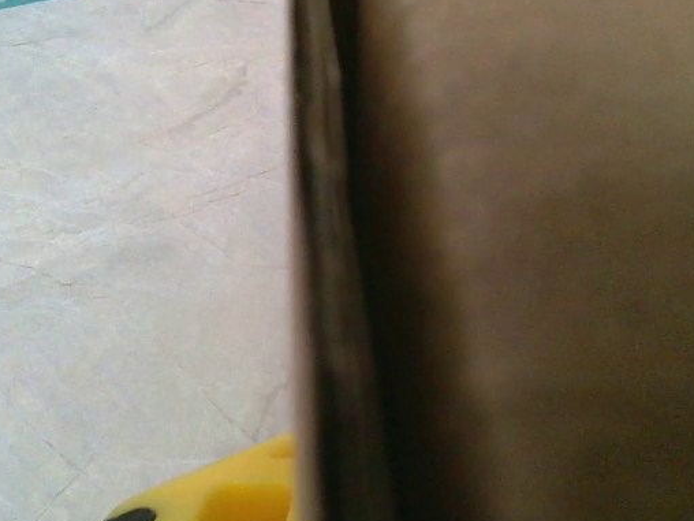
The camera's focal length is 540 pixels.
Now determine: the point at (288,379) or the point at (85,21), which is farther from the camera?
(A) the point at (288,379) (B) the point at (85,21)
B
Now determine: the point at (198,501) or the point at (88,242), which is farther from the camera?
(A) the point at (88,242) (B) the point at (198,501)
A
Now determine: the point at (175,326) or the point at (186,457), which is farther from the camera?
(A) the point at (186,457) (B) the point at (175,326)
B
